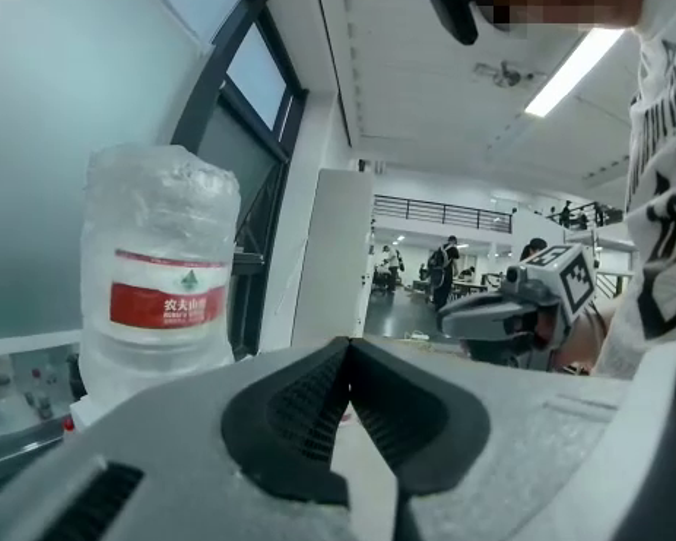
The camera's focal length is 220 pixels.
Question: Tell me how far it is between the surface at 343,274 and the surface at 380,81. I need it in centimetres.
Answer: Estimated: 187.6 cm.

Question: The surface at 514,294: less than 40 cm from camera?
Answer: yes

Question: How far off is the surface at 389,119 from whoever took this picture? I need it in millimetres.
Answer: Depth: 2235 mm.

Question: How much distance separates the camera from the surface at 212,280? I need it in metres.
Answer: I'd estimate 0.338 m.

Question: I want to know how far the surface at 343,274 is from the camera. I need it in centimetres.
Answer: Close to 156.5 cm.

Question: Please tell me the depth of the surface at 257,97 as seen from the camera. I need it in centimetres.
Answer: I'd estimate 120.5 cm.

